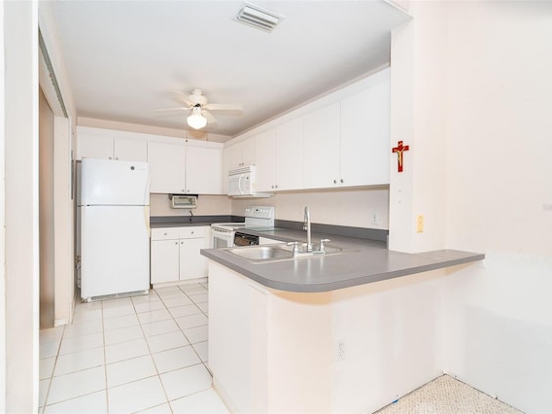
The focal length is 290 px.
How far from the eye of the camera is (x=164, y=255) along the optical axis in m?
3.94

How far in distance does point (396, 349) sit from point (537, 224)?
105 cm

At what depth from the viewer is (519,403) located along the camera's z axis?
5.66 ft

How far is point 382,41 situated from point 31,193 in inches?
91.5

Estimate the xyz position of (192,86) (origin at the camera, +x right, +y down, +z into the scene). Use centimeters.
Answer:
(-83, -121, 287)

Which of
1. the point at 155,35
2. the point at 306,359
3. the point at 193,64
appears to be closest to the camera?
the point at 306,359

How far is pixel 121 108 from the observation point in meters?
3.54

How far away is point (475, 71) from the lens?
1.90 m

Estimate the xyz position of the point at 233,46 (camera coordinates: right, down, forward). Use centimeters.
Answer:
(-32, -121, 217)

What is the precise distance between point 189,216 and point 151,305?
69.3 inches

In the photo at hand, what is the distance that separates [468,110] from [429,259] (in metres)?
1.04

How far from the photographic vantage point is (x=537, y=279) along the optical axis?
65.7 inches

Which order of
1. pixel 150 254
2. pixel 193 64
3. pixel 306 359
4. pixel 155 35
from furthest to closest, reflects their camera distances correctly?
pixel 150 254 → pixel 193 64 → pixel 155 35 → pixel 306 359

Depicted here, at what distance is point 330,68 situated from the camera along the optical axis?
8.40 feet

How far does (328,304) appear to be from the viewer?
1.47 meters

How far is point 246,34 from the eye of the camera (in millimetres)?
2031

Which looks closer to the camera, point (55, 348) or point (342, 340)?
point (342, 340)

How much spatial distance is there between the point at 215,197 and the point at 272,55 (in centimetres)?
306

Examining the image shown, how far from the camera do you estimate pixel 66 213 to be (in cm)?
271

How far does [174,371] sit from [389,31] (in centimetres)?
279

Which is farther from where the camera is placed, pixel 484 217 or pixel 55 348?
pixel 55 348

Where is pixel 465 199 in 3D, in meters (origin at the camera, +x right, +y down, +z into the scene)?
(1.25, -0.05, 1.95)
